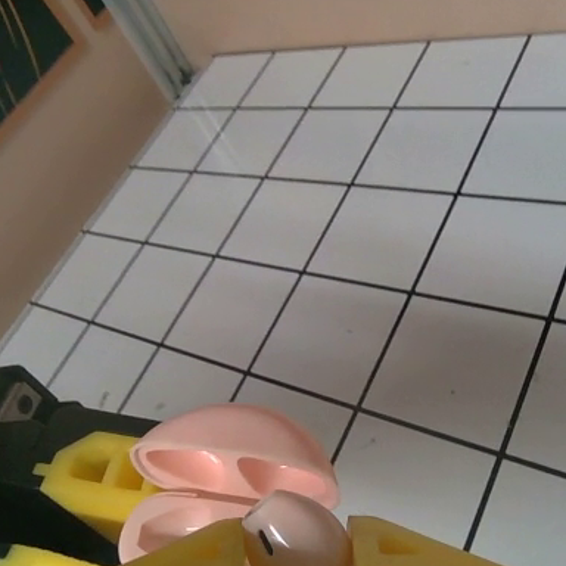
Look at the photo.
Between the lid near (238,450) and the white floor tile near (457,360), the distance is 0.303 metres.
For the white floor tile near (457,360), the width is 0.092 metres.
From one end to the other, the lid near (238,450) is roughly 0.041 metres.
